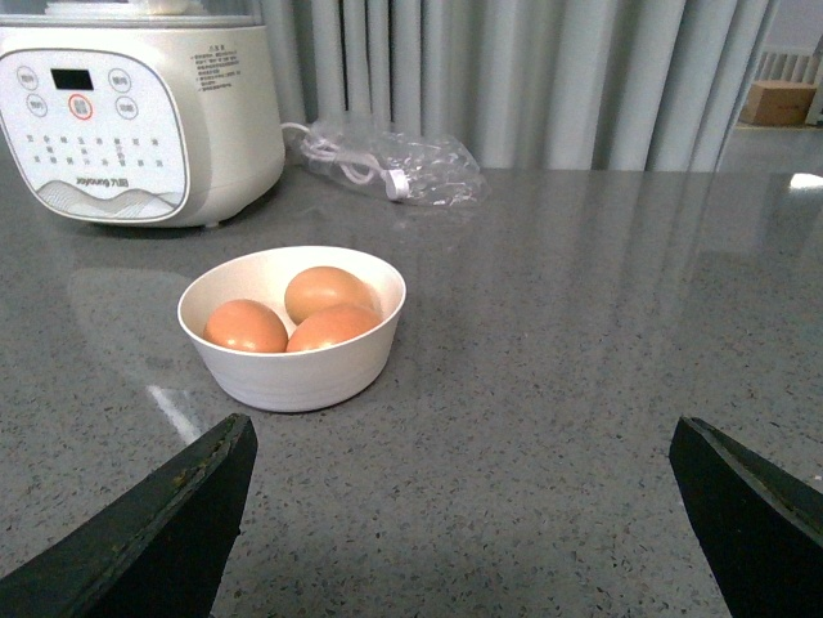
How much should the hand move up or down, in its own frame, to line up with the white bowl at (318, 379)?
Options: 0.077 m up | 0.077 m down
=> 0.077 m down
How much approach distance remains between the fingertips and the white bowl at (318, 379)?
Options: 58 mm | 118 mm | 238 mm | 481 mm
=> 118 mm
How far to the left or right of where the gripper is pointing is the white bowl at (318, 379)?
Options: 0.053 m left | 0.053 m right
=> 0.053 m left
